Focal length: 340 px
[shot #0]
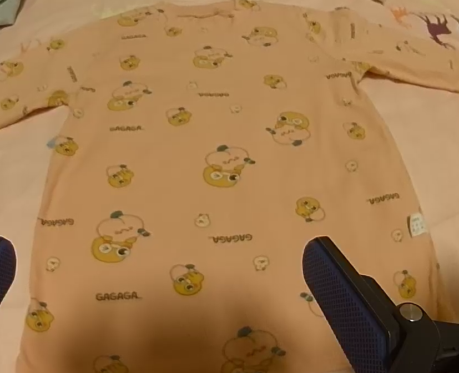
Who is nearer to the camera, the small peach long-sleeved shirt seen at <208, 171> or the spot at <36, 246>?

the spot at <36, 246>

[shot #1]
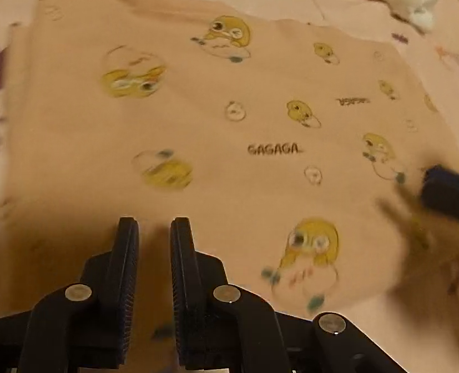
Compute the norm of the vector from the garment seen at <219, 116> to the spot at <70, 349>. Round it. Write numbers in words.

sixteen centimetres

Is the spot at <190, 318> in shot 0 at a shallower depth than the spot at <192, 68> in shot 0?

yes

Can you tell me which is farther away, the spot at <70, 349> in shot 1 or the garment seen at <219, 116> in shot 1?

the garment seen at <219, 116> in shot 1

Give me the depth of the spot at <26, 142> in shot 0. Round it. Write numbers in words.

thirty-two centimetres

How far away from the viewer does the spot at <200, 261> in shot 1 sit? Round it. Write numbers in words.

ten centimetres

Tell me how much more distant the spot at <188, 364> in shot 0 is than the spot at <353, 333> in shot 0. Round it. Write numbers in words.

fourteen centimetres

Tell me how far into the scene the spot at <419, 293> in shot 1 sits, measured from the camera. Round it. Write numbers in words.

twenty-one centimetres

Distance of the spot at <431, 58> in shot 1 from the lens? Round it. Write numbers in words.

thirty-nine centimetres

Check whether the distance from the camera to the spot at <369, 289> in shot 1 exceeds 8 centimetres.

yes

